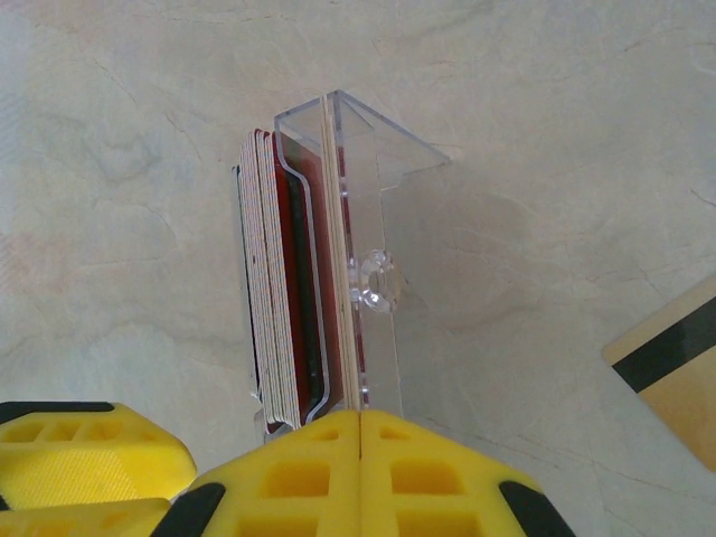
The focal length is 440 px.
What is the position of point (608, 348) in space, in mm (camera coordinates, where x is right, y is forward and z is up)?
(99, 170, -31)

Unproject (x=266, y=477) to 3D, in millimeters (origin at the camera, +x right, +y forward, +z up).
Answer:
(-13, 68, -32)

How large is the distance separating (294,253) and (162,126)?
230mm

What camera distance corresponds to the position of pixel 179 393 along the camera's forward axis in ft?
0.978

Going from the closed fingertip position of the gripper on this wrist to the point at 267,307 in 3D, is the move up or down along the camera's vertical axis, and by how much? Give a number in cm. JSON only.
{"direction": "up", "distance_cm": 2.5}

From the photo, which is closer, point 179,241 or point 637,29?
point 637,29

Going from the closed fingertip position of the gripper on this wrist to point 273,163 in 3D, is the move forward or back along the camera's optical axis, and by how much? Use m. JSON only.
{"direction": "forward", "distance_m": 0.027}

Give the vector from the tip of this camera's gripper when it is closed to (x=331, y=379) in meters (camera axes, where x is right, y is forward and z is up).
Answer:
(-0.007, 0.021, 0.007)

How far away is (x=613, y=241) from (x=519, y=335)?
0.171ft

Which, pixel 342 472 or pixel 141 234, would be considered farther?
pixel 141 234

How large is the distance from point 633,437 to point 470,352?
6.8 cm

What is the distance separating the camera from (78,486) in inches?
5.50

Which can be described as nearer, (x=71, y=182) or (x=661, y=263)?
(x=661, y=263)

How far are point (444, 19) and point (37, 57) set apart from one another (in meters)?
0.374

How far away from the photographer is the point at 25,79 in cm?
39.3

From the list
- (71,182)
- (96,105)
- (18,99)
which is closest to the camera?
(96,105)

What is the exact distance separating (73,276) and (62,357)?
73mm

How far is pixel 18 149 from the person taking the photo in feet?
1.325

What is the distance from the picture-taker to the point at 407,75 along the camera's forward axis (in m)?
0.208

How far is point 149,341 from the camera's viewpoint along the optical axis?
0.314 m

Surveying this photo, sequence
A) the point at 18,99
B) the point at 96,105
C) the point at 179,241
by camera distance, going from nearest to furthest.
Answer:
the point at 179,241 < the point at 96,105 < the point at 18,99

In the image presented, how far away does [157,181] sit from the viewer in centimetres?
30.4

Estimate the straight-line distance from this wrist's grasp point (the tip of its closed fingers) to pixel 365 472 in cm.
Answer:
2.7

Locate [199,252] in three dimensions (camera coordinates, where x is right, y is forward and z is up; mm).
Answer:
(-99, 284, 11)

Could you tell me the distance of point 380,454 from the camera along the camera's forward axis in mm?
71

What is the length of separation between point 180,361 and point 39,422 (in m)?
0.151

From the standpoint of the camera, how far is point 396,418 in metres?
0.084
